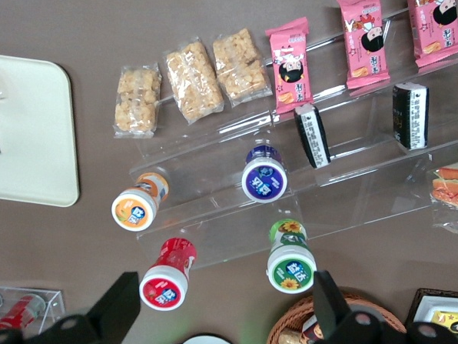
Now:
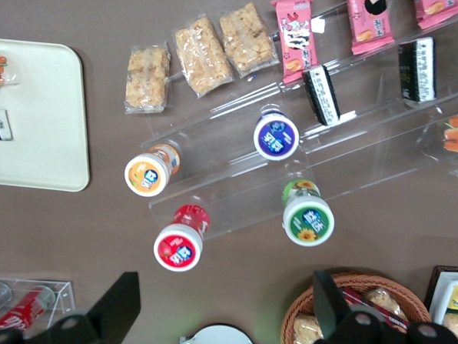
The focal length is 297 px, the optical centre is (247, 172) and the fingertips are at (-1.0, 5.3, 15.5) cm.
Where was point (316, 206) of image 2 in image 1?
[300, 258]
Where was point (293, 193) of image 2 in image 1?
[279, 237]
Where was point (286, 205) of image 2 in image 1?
[271, 249]
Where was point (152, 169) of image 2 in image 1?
[139, 206]
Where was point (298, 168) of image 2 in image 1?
[286, 205]
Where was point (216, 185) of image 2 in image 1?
[203, 219]
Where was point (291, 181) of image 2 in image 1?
[278, 220]
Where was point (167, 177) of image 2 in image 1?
[154, 212]
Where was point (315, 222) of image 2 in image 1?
[298, 273]
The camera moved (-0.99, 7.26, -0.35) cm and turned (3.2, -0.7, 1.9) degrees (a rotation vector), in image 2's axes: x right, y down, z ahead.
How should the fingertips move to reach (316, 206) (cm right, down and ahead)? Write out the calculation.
Same point in image 1: (300, 258)
Lens distortion: small
Corrected for the turn = (300, 258) rotated by (-3.2, 0.7, -1.9) degrees = (308, 275)
Parallax in y = 275 − 206 = 69 px
Pixels from centre = 275 − 172 = 103 px
Depth = (focal length × move down − pixels from centre × move ahead) / parallax = (297 × 7.26 − 103 × (-0.35)) / 69 = (2156.22 − (-36.05)) / 69 = 2192.27 / 69 = 31.8 cm
Right of the camera = (x − centre x) × depth / focal length = (316 − 247) × 31.8 / 297 = 7.4 cm
Down from the camera = (y − centre y) × depth / focal length = (206 − 172) × 31.8 / 297 = 3.6 cm
Offset = (right, down, depth) − fingertips = (7.4, 3.6, 31.8) − (-1.0, 5.3, 15.5) = (8.4, -1.7, 16.3) cm
If I closed now, would that point be between the fingertips? no
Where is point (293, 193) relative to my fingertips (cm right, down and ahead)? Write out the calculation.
Same point in image 1: (279, 237)
Lens distortion: small
Corrected for the turn = (279, 237) rotated by (-3.2, 0.7, -1.9) degrees = (286, 254)
Parallax in y = 254 − 193 = 61 px
Pixels from centre = 254 − 172 = 82 px
Depth = (focal length × move down − pixels from centre × move ahead) / parallax = (297 × 7.26 − 82 × (-0.35)) / 61 = (2156.22 − (-28.7)) / 61 = 2184.92 / 61 = 35.8 cm
Right of the camera = (x − centre x) × depth / focal length = (293 − 247) × 35.8 / 297 = 5.5 cm
Down from the camera = (y − centre y) × depth / focal length = (193 − 172) × 35.8 / 297 = 2.5 cm
Offset = (right, down, depth) − fingertips = (5.5, 2.5, 35.8) − (-1.0, 5.3, 15.5) = (6.5, -2.8, 20.3) cm
If I closed now, would that point be between the fingertips? no
